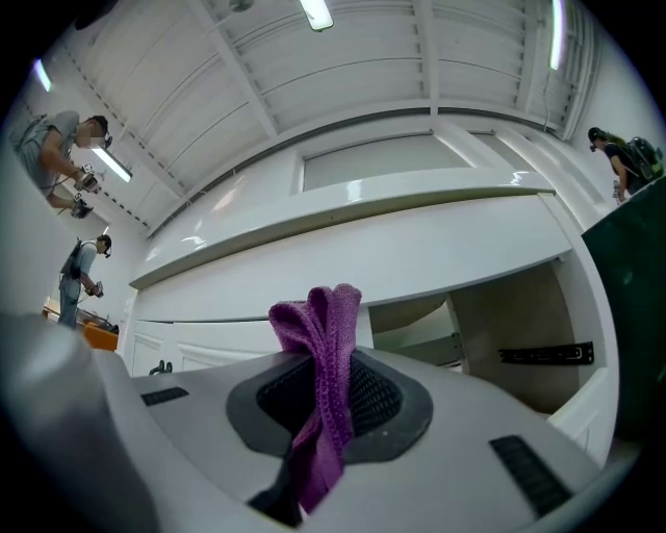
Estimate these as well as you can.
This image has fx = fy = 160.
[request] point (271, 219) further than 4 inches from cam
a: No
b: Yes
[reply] b: Yes
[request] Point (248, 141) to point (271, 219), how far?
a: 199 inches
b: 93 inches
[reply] b: 93 inches
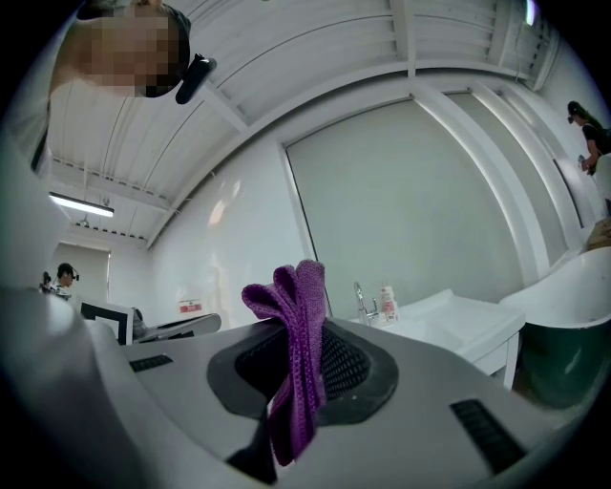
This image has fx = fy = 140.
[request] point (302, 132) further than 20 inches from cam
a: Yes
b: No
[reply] a: Yes
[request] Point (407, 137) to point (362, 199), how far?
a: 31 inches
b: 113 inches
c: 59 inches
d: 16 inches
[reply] a: 31 inches
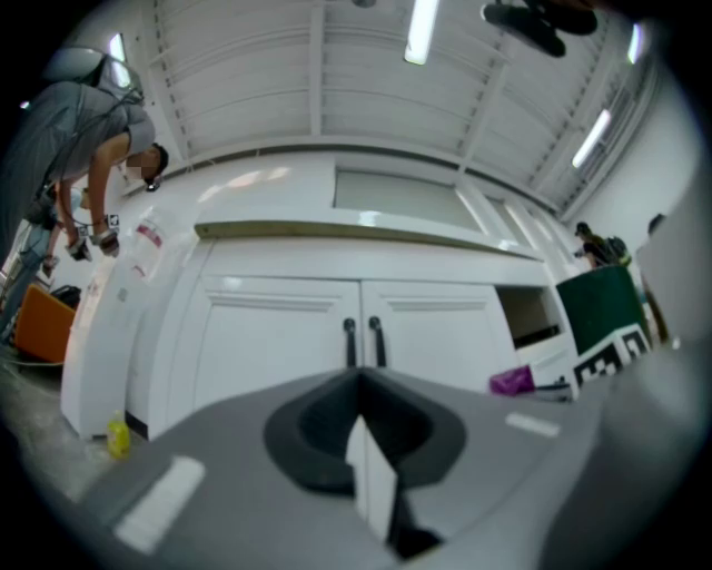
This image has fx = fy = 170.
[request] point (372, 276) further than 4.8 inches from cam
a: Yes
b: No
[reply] a: Yes
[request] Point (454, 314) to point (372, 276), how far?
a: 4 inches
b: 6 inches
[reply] b: 6 inches
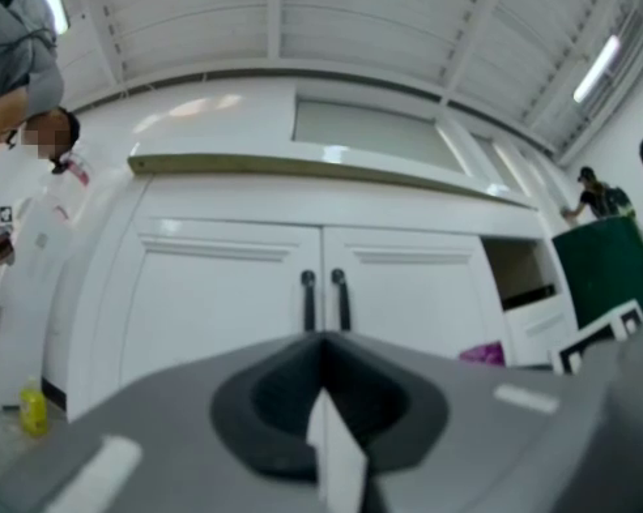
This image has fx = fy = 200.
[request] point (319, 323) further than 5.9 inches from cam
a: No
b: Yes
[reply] b: Yes
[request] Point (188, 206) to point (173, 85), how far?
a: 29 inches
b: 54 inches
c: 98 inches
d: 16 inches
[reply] c: 98 inches
